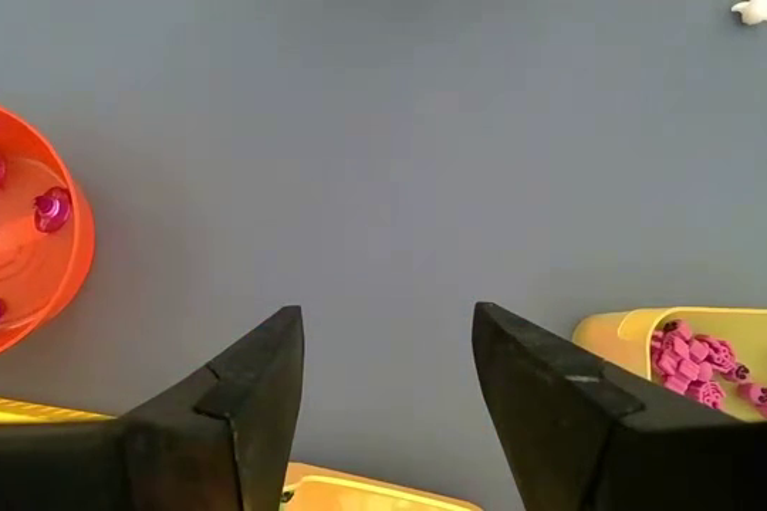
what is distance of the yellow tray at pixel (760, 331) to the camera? about 28.3 centimeters
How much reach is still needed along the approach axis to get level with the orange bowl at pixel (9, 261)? about 11.9 centimeters
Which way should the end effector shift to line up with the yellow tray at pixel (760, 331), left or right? right
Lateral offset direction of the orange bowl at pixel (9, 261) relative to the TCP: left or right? left
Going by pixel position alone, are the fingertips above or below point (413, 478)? above
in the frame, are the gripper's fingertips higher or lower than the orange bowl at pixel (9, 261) lower
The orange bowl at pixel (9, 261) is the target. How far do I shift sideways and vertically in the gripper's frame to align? left by 18.0 centimeters and down by 2.9 centimeters
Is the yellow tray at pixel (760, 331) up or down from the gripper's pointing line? down
